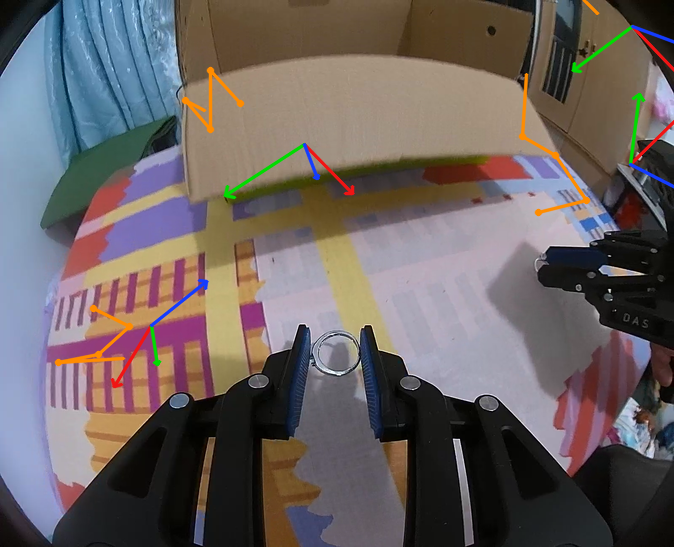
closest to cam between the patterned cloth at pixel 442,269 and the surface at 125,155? patterned cloth at pixel 442,269
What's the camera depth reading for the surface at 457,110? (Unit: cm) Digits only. 13.9
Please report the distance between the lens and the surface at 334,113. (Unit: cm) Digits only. 12.7
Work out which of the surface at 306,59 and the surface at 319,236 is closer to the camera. surface at 306,59
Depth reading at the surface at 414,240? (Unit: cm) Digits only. 19.7
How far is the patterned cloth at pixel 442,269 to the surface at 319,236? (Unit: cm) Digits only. 9.7
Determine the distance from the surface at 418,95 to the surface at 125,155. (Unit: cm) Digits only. 74.2
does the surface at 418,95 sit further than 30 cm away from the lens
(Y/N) N
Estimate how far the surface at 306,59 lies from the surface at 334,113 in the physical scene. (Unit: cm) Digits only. 5.4
